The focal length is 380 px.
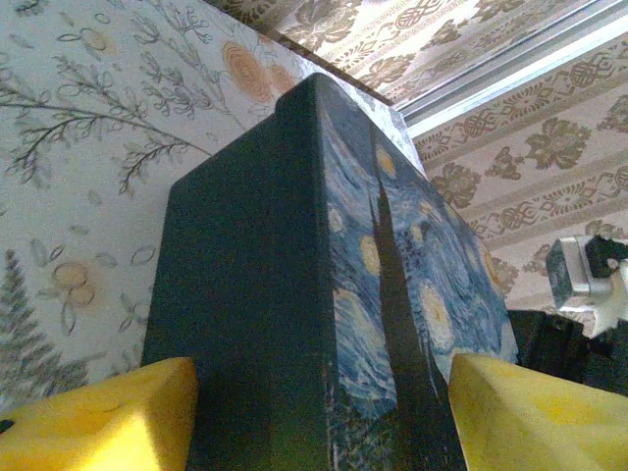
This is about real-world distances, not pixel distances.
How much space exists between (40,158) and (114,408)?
84mm

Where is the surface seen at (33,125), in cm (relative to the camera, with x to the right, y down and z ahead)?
(-8.7, -3.4, 11.6)

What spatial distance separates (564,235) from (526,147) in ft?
0.414

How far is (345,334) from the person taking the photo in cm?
7.3

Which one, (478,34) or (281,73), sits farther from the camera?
(478,34)

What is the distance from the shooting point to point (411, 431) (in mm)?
80

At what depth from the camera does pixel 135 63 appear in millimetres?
158

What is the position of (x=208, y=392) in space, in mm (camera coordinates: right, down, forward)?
(-25, 36, 89)

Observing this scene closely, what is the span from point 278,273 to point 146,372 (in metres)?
0.036

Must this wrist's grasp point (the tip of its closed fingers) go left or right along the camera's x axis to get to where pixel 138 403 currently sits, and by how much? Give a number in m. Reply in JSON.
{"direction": "left", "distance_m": 0.035}

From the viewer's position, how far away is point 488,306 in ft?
0.587

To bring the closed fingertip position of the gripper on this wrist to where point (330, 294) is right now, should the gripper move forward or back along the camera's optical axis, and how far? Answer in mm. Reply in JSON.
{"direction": "back", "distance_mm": 19}

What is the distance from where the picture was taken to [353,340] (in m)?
0.075

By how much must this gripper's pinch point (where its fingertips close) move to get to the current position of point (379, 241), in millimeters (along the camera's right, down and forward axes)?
(14, -33, 7)

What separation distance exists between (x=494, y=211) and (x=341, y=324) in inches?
20.60

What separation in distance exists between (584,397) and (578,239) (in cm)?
21.4

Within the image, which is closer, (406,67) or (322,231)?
(322,231)

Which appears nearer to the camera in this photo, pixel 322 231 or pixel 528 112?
pixel 322 231

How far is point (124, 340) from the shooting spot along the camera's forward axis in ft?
0.382

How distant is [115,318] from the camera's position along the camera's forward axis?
0.117 meters

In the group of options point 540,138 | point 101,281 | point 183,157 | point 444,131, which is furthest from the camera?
point 444,131

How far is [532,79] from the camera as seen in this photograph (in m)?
0.496

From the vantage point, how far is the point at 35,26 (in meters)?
0.127

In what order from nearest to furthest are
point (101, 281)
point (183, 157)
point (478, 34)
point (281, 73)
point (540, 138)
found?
point (101, 281)
point (183, 157)
point (281, 73)
point (478, 34)
point (540, 138)

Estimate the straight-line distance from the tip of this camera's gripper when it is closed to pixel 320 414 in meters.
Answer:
0.030

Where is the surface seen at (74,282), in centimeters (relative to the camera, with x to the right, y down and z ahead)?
(-7.1, 1.3, 11.0)

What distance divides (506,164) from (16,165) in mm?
543
